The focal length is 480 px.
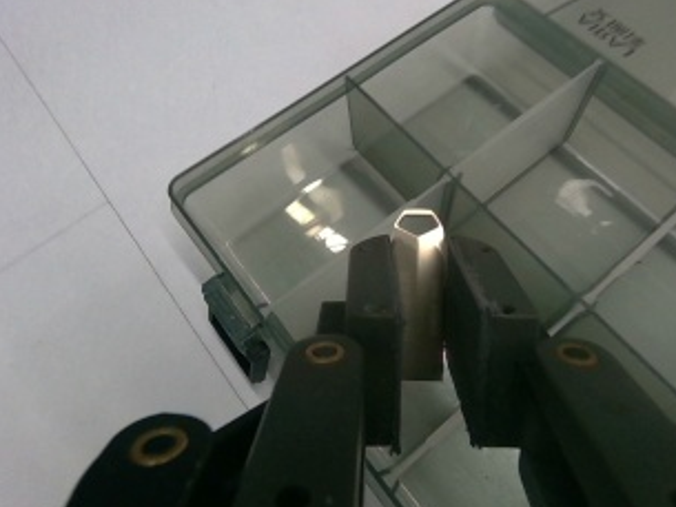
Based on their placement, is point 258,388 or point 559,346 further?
point 258,388

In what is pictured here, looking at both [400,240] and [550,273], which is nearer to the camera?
[400,240]

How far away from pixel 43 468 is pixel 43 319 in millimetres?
48

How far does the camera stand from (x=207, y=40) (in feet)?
0.713

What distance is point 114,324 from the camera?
0.169m

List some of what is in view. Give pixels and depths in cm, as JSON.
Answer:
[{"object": "dark latch", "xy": [238, 322], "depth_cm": 13.3}, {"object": "organiser box", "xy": [242, 224], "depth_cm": 17.4}, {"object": "small metal socket", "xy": [417, 288], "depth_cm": 9.0}]

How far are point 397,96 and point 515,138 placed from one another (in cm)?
5.3

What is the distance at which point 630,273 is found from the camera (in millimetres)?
154

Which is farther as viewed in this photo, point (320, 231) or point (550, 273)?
point (320, 231)

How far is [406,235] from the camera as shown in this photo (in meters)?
0.090

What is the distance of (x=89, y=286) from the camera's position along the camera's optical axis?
0.578 ft

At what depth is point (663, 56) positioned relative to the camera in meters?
0.189

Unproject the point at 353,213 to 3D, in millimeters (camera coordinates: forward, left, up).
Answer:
(175, -6, 14)

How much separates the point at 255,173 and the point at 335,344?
9.7 cm

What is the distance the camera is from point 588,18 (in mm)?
200

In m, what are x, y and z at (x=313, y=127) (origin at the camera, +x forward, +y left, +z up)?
(0.159, 0.008, 0.041)

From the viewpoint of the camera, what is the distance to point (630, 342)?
0.479 feet

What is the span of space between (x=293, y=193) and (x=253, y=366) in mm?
67
